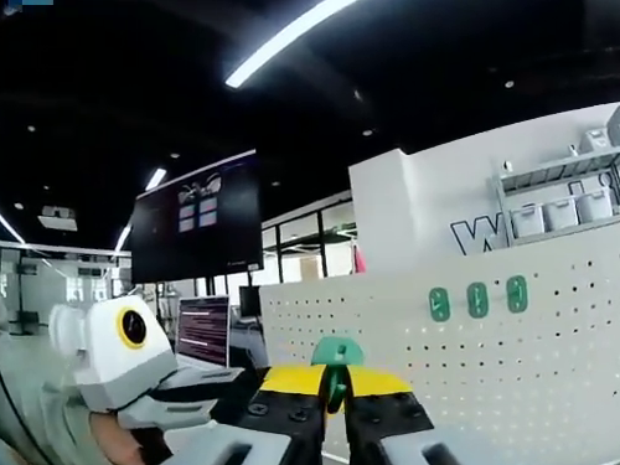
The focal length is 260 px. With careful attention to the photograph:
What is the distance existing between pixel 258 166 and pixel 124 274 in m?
5.249

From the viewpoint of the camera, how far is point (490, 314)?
0.815ft

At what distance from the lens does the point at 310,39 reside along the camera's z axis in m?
1.626

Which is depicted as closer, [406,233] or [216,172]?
[216,172]

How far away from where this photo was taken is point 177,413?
0.322ft

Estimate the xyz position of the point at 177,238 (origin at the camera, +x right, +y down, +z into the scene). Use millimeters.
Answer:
(-431, 17, 781)

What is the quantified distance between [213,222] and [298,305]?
0.413m

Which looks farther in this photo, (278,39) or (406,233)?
(406,233)

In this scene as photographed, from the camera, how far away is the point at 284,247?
16.254 feet

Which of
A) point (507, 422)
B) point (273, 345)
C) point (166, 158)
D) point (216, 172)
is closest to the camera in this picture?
point (507, 422)

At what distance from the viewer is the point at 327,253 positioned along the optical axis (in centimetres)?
423.9

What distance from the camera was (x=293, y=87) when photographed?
2.112 m

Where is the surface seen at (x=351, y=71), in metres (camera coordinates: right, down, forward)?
(0.336, -1.416, 1.969)

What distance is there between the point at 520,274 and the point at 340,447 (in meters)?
0.423

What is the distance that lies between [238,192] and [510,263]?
26.41 inches

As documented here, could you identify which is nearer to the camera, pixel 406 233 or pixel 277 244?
pixel 406 233

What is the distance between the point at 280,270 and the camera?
4.852 m

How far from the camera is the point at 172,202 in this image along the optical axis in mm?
815

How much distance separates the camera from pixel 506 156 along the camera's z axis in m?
2.084

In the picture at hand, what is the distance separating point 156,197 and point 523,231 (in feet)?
7.618

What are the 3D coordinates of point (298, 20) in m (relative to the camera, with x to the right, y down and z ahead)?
(-0.094, -1.214, 1.141)

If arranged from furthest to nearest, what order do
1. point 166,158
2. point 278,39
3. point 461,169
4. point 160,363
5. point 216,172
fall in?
point 166,158, point 461,169, point 278,39, point 216,172, point 160,363

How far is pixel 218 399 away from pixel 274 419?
0.076 meters
